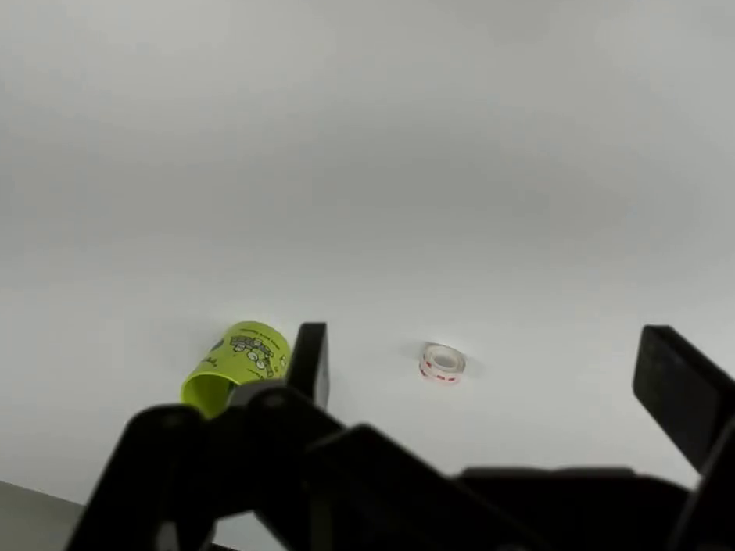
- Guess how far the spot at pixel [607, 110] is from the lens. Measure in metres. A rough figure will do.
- About 0.45 metres
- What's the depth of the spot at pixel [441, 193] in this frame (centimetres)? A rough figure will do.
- About 51 centimetres
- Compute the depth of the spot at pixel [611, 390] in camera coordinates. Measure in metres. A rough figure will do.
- About 0.57 metres
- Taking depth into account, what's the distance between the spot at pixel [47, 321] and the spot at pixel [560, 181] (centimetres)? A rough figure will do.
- About 61 centimetres
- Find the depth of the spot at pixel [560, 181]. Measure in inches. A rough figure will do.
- About 19 inches
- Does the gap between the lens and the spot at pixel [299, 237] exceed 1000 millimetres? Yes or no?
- No
